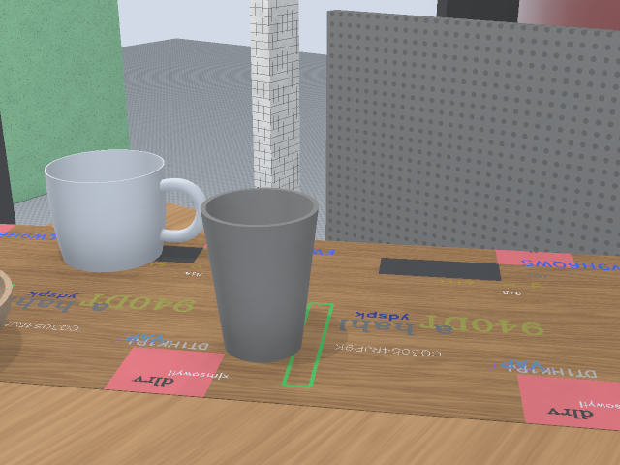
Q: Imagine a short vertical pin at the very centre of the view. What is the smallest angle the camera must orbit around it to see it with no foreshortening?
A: 21°
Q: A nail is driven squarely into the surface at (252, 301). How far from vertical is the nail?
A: 83°
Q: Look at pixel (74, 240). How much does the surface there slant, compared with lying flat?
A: 83°
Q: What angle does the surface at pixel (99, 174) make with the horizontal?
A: 88°
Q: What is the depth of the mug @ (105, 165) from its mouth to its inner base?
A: 2.8 inches
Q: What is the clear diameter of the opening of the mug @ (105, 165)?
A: 3.5 inches
